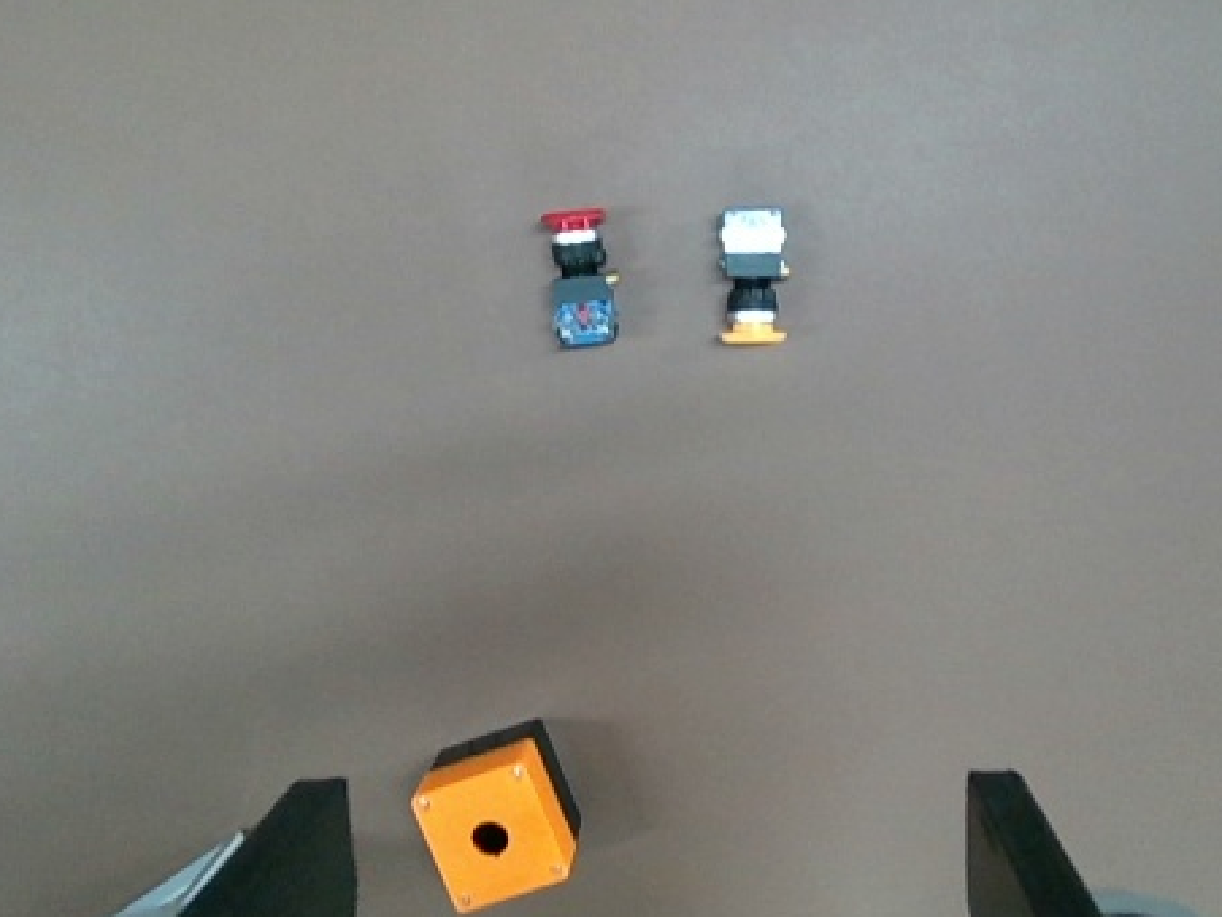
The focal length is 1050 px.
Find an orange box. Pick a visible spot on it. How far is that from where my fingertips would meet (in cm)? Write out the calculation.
Where the fingertips would meet: pixel (659, 793), depth: about 16.4 cm
Orange box: pixel (496, 812), depth: about 60.7 cm
Forward = object depth - fingertip depth = 60.7 - 16.4 = 44.3 cm
Right of the fingertips: about -12.4 cm
Down from the fingertips: about 17.3 cm
Distance = sqrt(forward^2 + right^2 + down^2) = sqrt(44.3^2 + (-12.4)^2 + 17.3^2) = 49.1 cm
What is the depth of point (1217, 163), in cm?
61.8
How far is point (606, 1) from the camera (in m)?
0.605
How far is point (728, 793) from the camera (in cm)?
67.2
